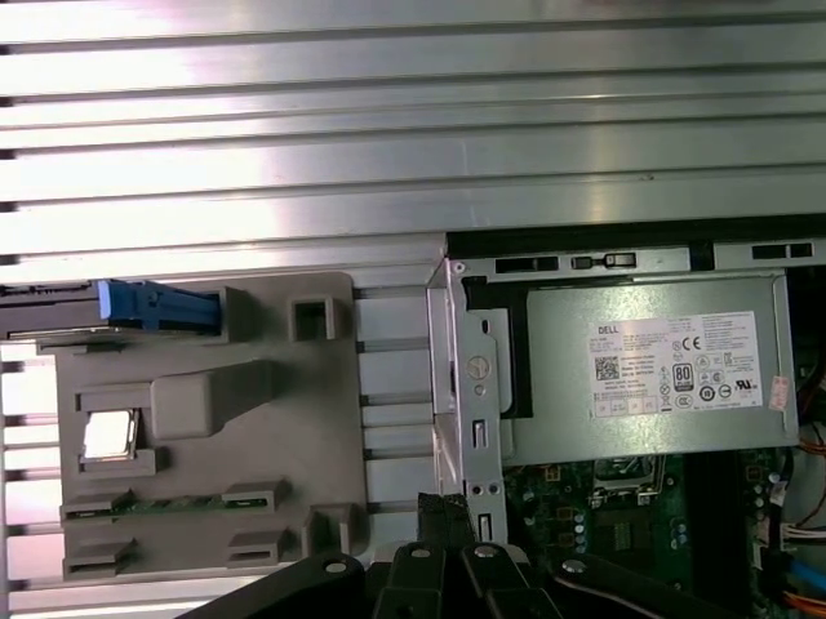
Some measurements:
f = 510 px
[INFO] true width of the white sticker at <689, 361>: 1.6 inches.
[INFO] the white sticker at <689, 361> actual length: 3.0 inches.
